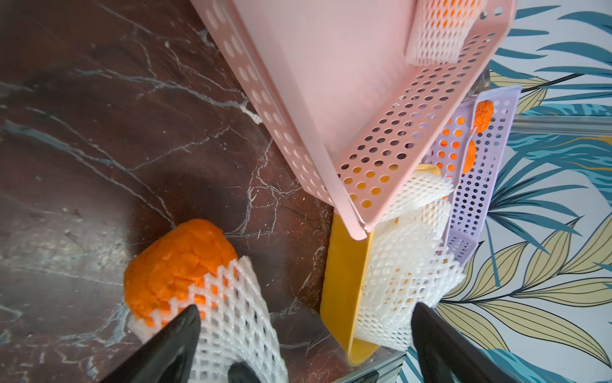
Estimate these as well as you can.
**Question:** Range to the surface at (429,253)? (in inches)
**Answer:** I'd estimate 9.4 inches.

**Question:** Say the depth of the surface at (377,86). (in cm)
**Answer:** Roughly 25.7 centimeters from the viewpoint.

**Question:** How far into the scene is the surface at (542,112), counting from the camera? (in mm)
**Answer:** 600 millimeters or so.

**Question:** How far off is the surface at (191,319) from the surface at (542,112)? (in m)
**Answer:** It comes to 0.915 meters.

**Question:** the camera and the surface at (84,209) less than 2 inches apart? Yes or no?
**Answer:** no

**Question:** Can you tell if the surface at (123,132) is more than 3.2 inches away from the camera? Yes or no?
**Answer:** yes

